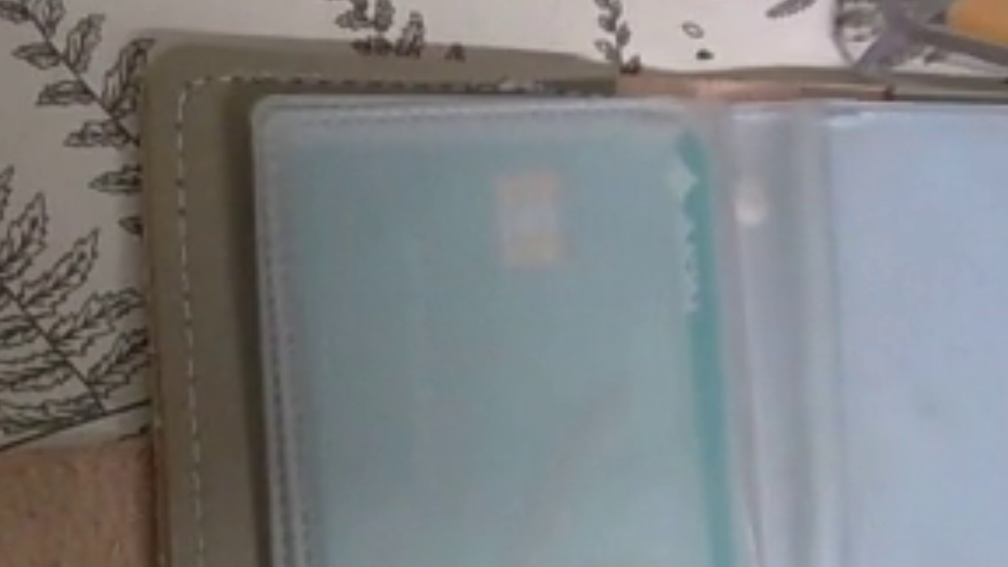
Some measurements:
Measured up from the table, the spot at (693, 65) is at 0.0 cm.
